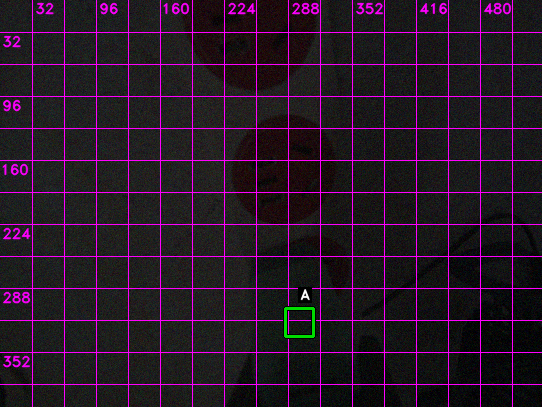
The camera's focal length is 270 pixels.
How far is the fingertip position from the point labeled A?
1.3 inches.
